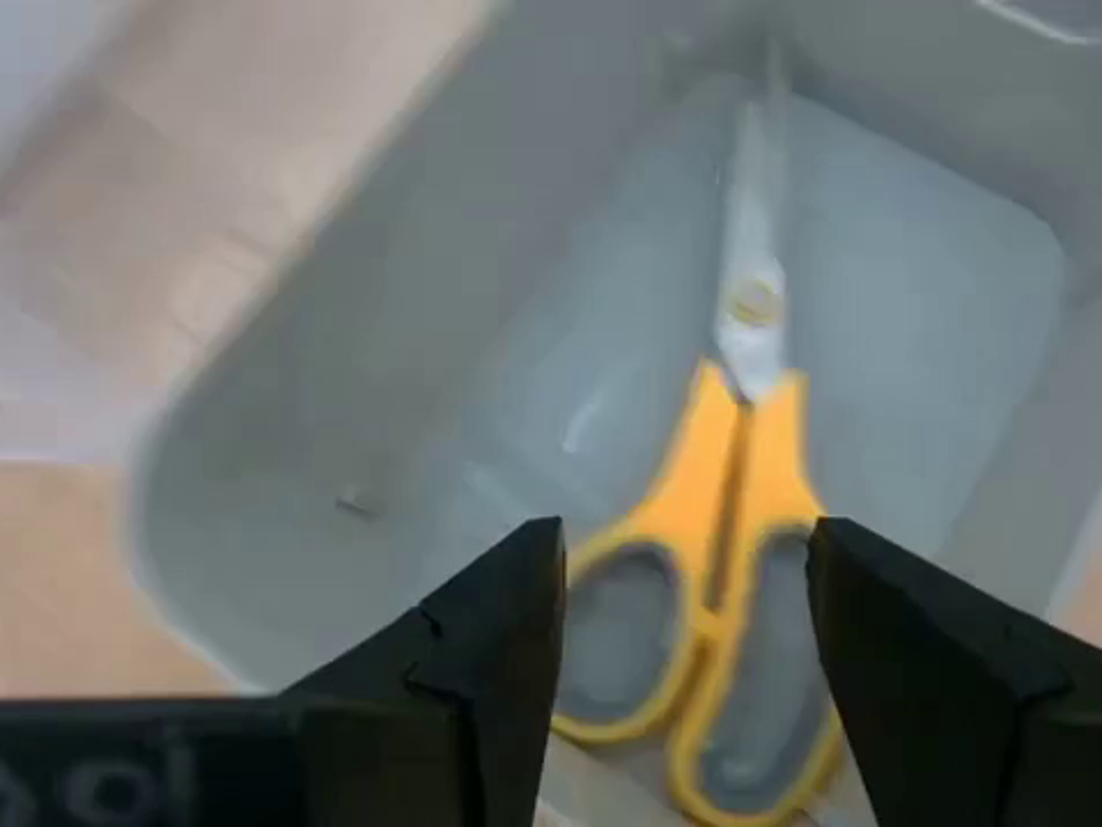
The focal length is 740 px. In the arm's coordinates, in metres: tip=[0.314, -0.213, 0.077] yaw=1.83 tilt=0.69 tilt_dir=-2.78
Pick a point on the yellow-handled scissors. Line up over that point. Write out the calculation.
Yellow-handled scissors: at (735, 529)
Where the gripper would land: (679, 574)
Offset right in the image ≈ 0.012 m
Offset up in the image ≈ 0.010 m
Image right, in the arm's axes = (cos(yaw), sin(yaw)) = (cos(1.83), sin(1.83)) = (-0.256, 0.967)
Image up, in the arm's axes = (-sin(yaw), cos(yaw)) = (-0.967, -0.256)
Move = offset right · image right + offset up · image up = 0.012 · (-0.256, 0.967) + 0.010 · (-0.967, -0.256) = (-0.013, 0.009) m
Goal = tip + move = (0.314, -0.213) + (-0.013, 0.009) = (0.301, -0.204) m
Distance to move = √((-0.013)² + 0.009²) = 0.016 m
Lined up before the move (within 0.02 m)? 0.016 < 0.02, so yes
